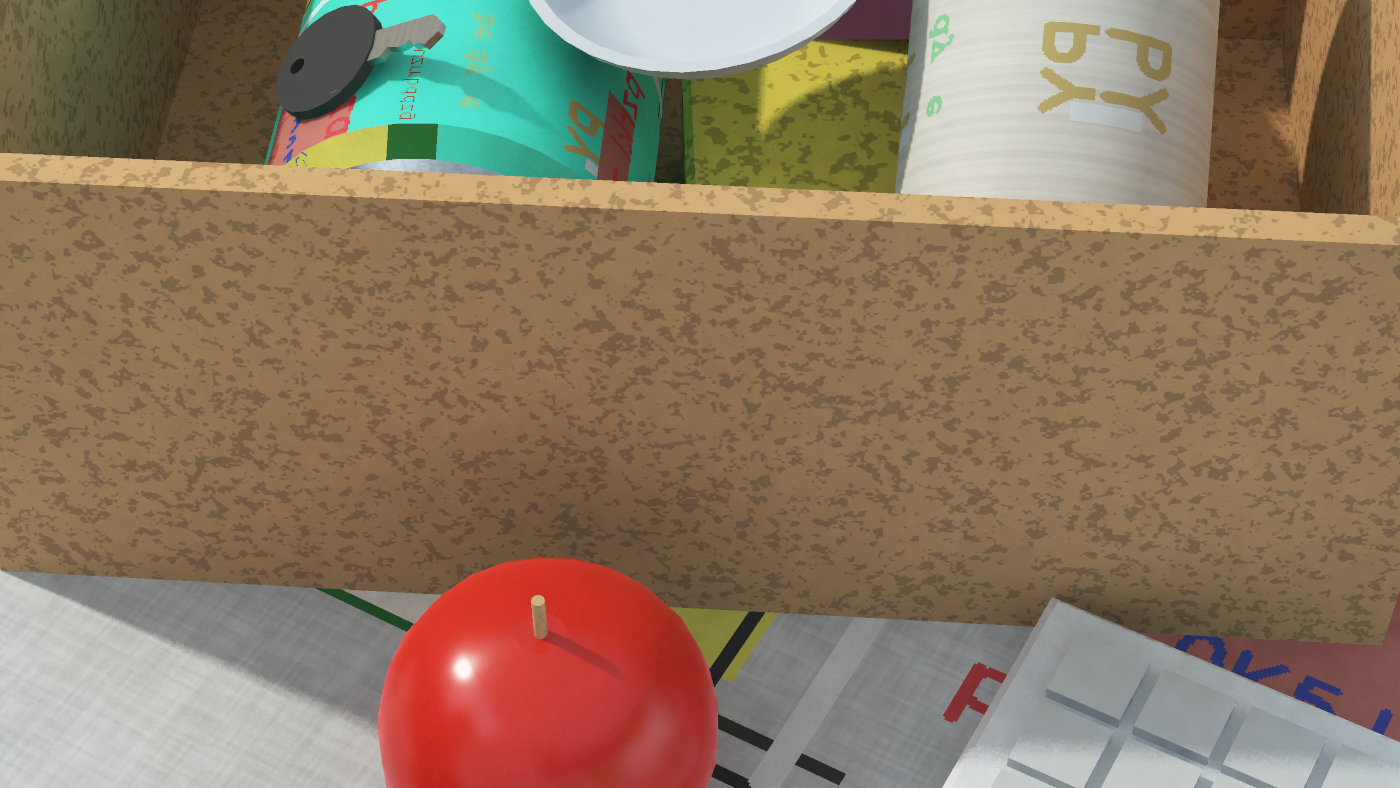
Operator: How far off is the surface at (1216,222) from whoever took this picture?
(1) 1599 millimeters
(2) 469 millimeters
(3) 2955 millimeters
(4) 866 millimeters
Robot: 2
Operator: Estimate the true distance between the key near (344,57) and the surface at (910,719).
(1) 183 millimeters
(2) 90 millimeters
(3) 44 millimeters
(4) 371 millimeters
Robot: 1
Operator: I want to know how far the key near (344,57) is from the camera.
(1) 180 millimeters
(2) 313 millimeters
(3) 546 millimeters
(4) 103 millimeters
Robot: 3
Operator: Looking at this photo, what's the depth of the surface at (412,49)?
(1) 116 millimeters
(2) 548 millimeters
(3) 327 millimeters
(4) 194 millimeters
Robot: 2
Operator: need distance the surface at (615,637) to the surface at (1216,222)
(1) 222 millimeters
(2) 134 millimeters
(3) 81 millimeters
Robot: 2
